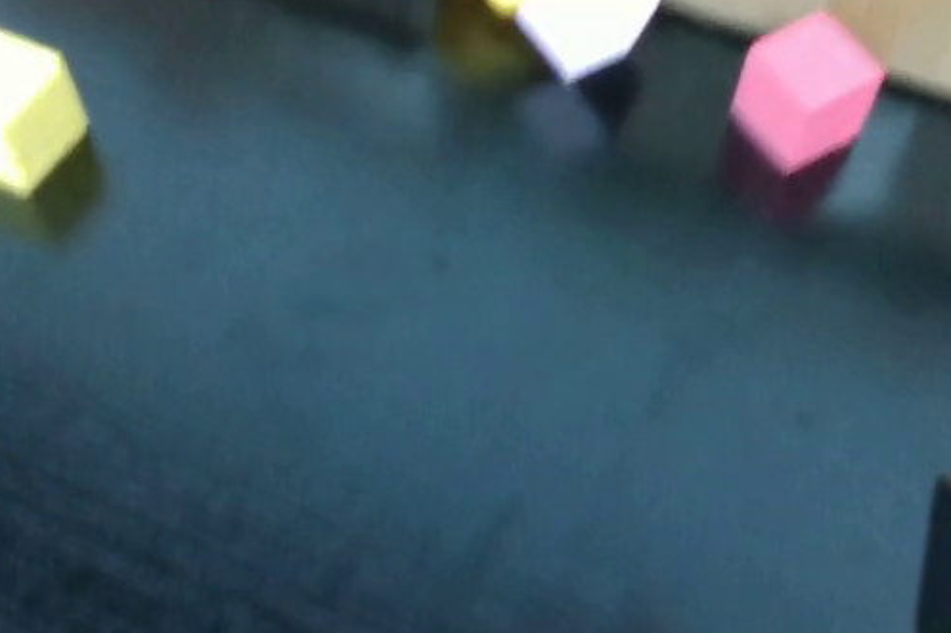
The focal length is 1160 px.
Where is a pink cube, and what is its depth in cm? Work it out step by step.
Location: (806, 85)
Edge pixels: (744, 139), (863, 44)
Size in pixels = sqrt((863 - 744)**2 + (139 - 44)**2) = 152 px
Actual size ~ 5.7 cm
Distance from the camera = focal length * actual size / size in pixels = 1160 * 5.7 / 152 = 43.5 cm
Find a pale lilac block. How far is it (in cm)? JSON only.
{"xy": [588, 0], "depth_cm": 46.4}
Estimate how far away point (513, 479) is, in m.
0.366
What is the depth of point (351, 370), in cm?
38.5
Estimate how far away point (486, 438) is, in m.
0.373
